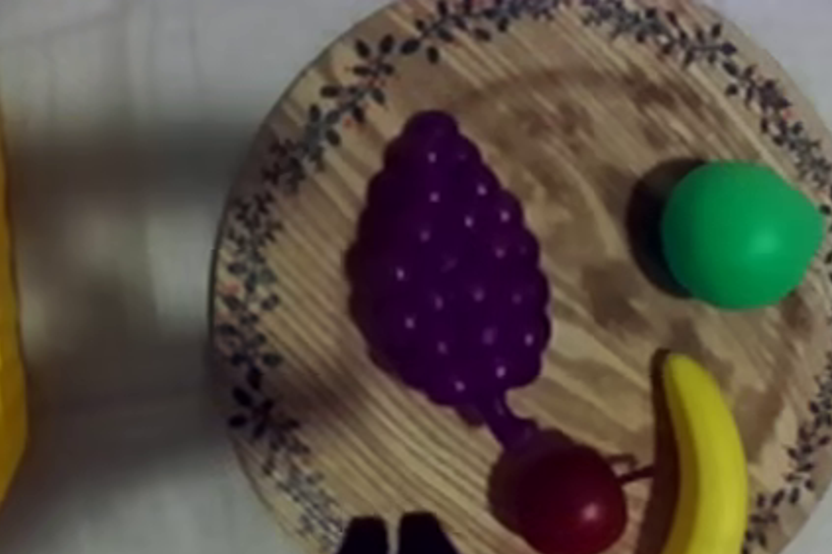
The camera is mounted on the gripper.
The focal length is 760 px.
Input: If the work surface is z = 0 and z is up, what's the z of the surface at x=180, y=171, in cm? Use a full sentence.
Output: Relative to the work surface, the height of the surface at x=180, y=171 is 0.0 cm.
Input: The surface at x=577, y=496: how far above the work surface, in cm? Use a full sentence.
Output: Measured up from the work surface, the surface at x=577, y=496 is at 4.3 cm.
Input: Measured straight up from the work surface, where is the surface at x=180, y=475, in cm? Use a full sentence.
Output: Measured up from the work surface, the surface at x=180, y=475 is at 0.0 cm.
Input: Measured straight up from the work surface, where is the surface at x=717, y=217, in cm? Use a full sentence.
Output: The surface at x=717, y=217 is 5.3 cm above the work surface.
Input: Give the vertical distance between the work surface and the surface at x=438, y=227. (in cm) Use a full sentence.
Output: The surface at x=438, y=227 is 4.4 cm above the work surface.
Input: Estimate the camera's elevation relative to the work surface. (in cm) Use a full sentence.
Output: The lens's height over the work surface is 32.7 cm.
